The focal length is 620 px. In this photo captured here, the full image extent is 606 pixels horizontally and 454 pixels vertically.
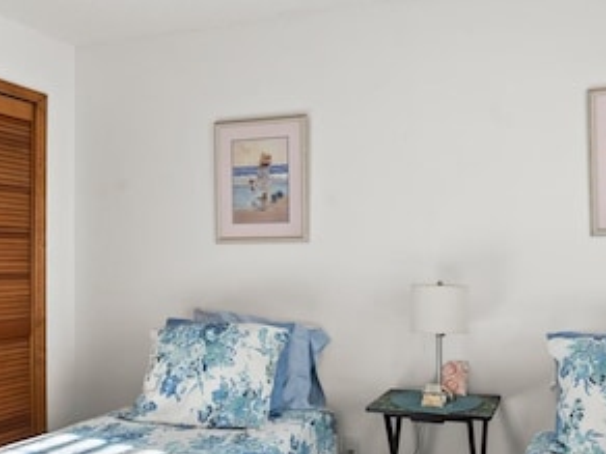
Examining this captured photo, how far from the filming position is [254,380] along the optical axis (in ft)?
8.73

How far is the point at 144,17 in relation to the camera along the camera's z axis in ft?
11.3

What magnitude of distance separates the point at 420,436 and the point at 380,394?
27 centimetres

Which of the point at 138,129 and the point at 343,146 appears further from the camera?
the point at 138,129

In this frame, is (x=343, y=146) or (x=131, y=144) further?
(x=131, y=144)

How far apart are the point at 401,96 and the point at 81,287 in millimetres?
2104

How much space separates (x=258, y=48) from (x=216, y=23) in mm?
268

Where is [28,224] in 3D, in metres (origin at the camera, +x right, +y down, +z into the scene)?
(-1.43, 0.01, 3.58)

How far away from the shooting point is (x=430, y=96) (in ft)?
9.67

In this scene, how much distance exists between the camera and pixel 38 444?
240 cm

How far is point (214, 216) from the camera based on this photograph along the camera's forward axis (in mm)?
3407

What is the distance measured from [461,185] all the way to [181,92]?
5.33 ft

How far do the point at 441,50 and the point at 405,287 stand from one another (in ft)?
3.63

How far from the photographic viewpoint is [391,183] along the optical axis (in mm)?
2985

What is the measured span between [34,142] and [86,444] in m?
1.87

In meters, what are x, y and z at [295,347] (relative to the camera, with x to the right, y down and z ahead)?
(-0.03, 0.57, 2.93)

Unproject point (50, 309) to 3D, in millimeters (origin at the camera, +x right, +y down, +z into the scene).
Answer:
(-1357, 476, 3620)

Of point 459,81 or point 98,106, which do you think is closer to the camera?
point 459,81

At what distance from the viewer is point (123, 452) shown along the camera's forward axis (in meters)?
2.27

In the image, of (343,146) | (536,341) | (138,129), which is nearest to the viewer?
(536,341)

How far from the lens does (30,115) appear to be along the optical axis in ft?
11.9

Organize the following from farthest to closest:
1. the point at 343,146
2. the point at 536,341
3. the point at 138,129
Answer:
the point at 138,129 > the point at 343,146 > the point at 536,341

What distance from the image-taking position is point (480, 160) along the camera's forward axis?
9.21 feet
